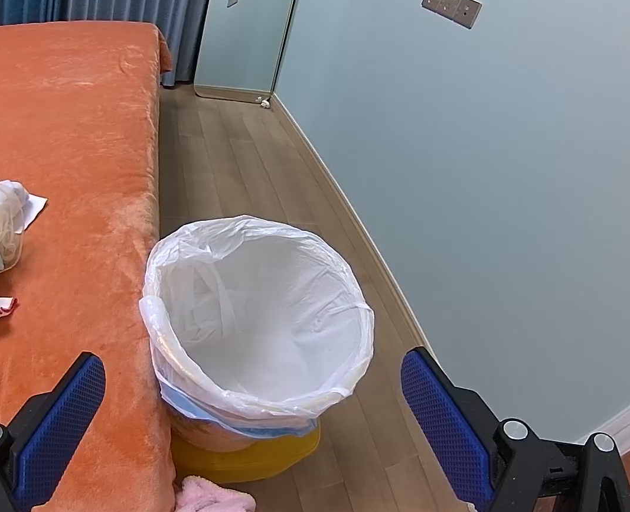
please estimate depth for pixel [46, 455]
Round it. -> I'd say 6 cm.
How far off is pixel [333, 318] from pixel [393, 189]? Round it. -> I get 85 cm.
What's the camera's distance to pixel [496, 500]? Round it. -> 5 cm from the camera.
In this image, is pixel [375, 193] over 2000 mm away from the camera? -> No
